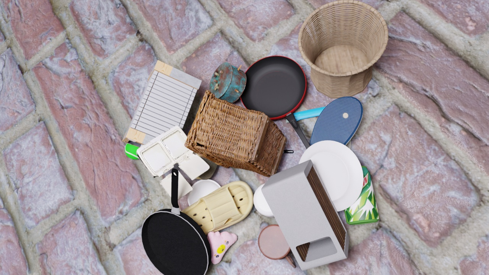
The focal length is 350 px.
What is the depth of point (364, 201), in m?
0.888
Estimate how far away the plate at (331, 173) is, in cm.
92.4
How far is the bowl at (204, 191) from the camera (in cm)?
104.9
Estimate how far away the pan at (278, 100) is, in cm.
106.2
